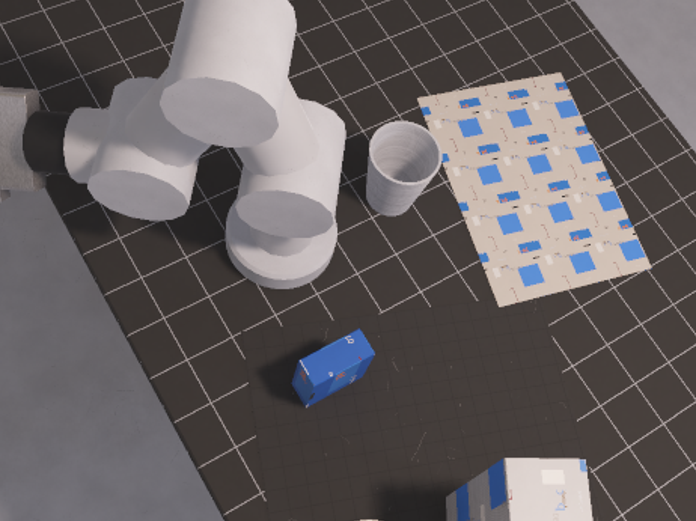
<question>how far away is the box at [332, 368] from the camera in this shot
1: 865 mm
2: 418 mm</question>
<answer>1</answer>
<question>how far away is the point at [571, 431] from the camera in this shot
1: 244 mm
2: 961 mm
3: 484 mm</question>
<answer>2</answer>
<question>how far away is the point at [484, 161] from the camera in this shot
1: 1092 mm
2: 2056 mm
3: 580 mm</question>
<answer>1</answer>
<question>how far away is the point at [378, 154] from the camera in this shot
1: 2059 mm
2: 1013 mm
3: 4186 mm</question>
<answer>2</answer>
